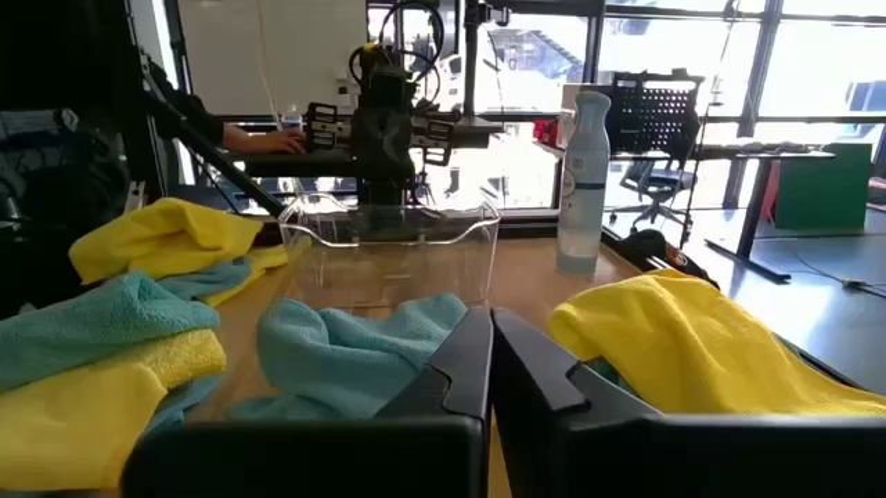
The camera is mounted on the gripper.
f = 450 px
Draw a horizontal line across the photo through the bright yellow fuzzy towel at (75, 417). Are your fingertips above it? yes
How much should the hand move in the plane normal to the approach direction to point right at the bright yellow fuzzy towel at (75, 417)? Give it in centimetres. left: 24.8, then down: 14.2
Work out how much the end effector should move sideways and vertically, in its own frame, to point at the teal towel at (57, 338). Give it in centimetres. left: 29.0, then down: 11.4
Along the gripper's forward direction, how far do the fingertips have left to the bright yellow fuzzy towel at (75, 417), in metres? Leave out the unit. 0.130
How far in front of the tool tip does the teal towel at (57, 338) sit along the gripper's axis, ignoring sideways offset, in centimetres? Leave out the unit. 17.7
